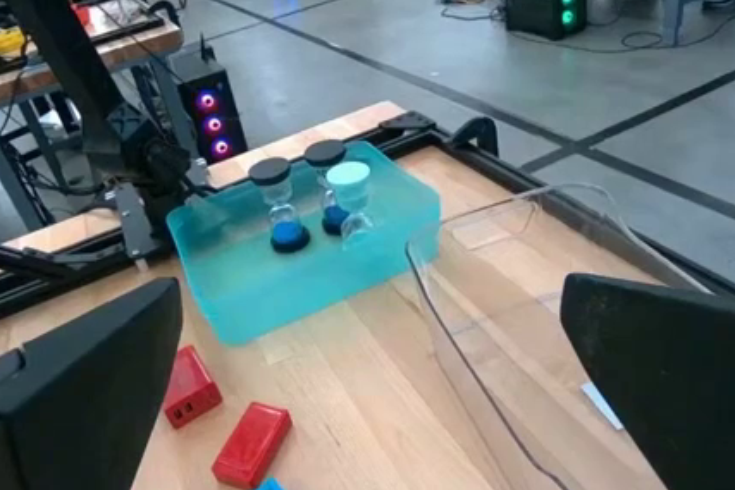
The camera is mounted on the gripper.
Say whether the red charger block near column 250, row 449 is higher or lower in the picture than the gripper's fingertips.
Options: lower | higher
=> lower
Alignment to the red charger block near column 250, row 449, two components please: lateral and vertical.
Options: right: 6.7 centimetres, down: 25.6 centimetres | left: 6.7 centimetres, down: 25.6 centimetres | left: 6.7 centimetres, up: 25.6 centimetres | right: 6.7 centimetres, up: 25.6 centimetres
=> left: 6.7 centimetres, down: 25.6 centimetres
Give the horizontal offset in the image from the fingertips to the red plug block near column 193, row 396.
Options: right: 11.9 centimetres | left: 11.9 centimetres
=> left: 11.9 centimetres
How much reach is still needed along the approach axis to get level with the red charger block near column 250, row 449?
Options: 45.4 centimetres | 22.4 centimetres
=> 22.4 centimetres
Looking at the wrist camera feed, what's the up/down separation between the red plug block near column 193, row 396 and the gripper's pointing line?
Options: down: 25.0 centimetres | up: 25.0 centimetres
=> down: 25.0 centimetres
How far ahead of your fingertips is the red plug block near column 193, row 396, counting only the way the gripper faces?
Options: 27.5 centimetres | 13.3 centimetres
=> 27.5 centimetres
